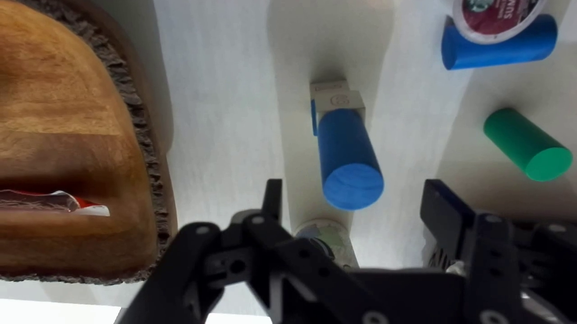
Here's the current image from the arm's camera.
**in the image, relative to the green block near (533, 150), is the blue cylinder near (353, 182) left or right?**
left

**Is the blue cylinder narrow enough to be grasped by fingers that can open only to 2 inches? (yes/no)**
yes

